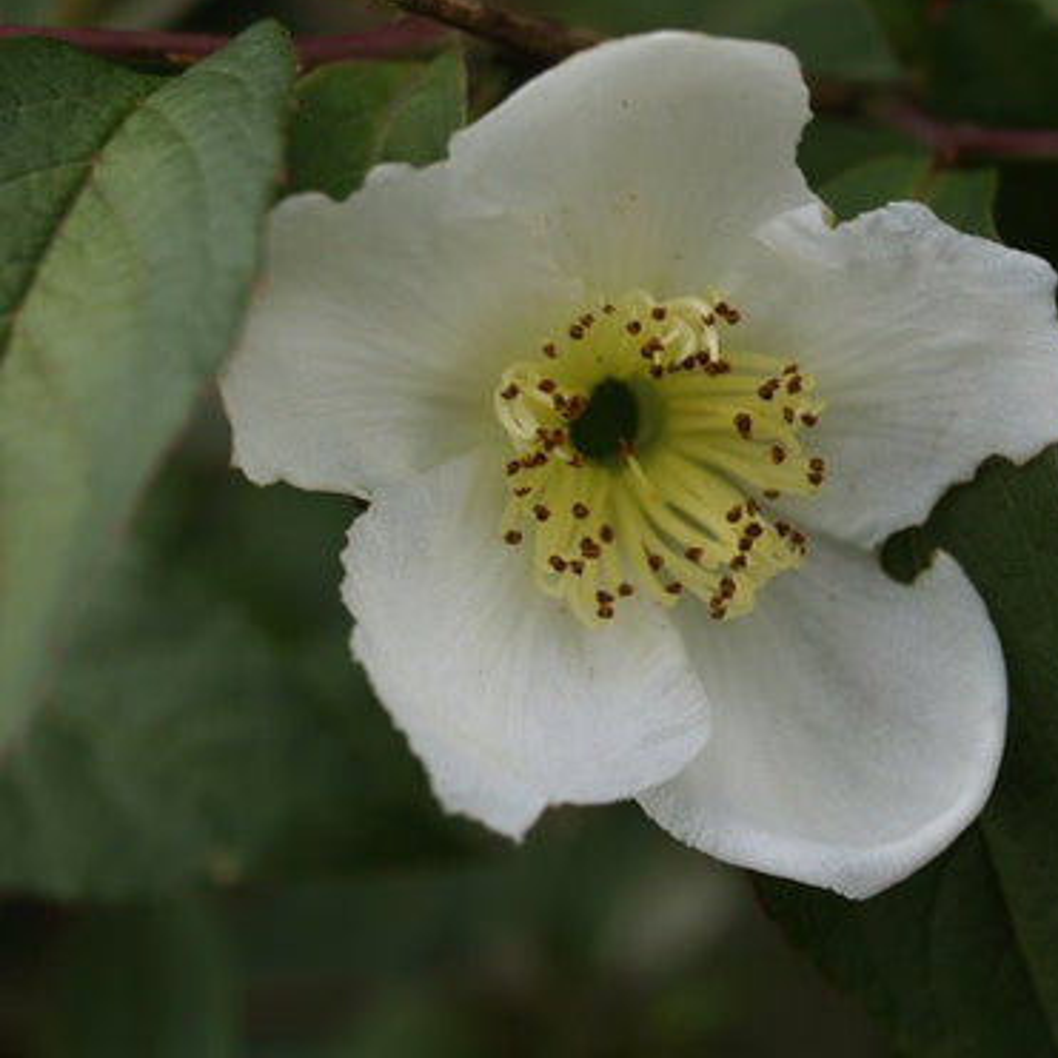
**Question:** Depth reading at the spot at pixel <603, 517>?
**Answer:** 0.232 m

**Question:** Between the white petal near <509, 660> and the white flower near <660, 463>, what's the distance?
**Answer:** 0.024 m

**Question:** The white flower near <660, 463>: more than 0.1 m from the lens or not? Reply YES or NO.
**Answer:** YES

